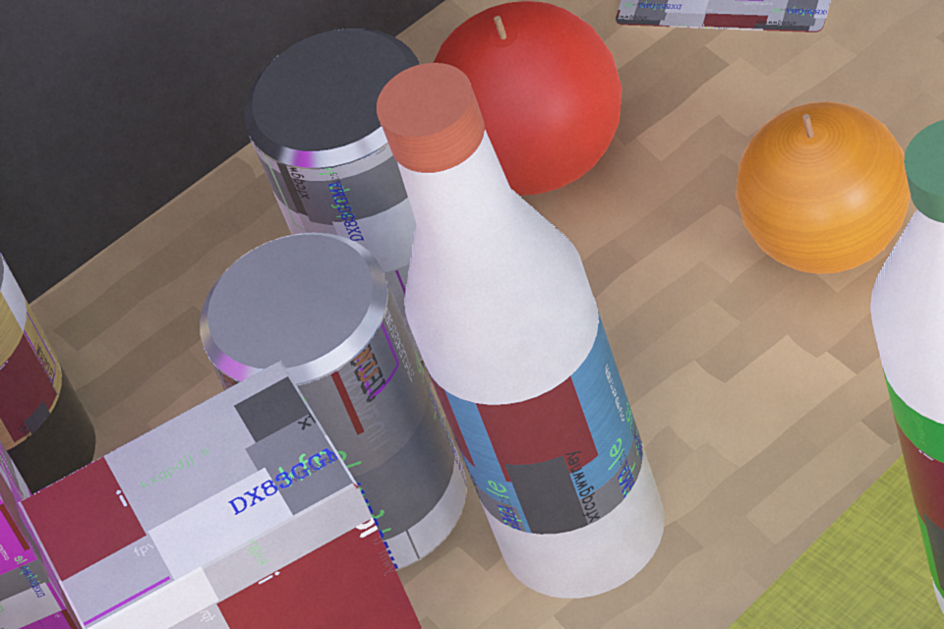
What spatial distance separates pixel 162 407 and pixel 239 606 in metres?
0.240

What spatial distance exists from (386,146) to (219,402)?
0.145 meters

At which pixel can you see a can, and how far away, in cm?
[344, 375], 111.0 cm

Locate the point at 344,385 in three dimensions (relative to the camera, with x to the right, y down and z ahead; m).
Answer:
(-0.043, 0.024, 1.113)

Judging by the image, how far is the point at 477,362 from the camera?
3.501ft

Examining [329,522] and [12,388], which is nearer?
[329,522]

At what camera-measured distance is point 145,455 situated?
105.4cm

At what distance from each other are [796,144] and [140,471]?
0.289m

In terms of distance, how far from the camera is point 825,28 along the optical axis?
4.302ft

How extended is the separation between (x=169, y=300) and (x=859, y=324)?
0.275m

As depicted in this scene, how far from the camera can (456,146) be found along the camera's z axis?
1012 mm

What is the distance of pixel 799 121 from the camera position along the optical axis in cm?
120.6

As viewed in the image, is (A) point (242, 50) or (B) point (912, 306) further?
(A) point (242, 50)

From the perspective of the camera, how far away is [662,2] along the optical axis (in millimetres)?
1340

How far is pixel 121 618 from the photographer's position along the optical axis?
3.345 ft

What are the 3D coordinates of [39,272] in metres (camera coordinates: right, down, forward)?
(-0.171, -0.016, 1.314)

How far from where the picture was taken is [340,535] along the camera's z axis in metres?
1.040

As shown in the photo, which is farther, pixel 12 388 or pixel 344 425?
pixel 12 388
